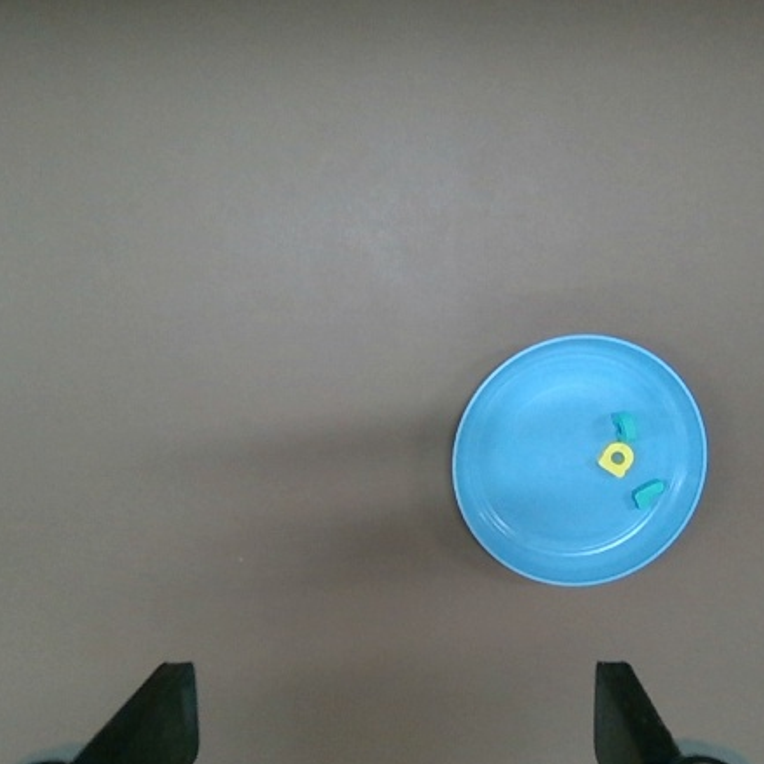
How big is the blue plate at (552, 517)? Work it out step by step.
True size ≈ 19.7 cm
Opposite edges: (453, 460), (705, 460)
Size in pixels = 705 - 453 = 252 px
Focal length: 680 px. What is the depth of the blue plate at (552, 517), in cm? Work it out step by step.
Distance = focal length · true size / size in pixels = 680 · 19.7 / 252 = 53.2 cm
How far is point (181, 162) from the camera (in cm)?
49.0
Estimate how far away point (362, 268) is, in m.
0.508
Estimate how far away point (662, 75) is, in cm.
49.5
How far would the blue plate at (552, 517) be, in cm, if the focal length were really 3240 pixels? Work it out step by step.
Distance = focal length · true size / size in pixels = 3240 · 19.7 / 252 = 253.3 cm
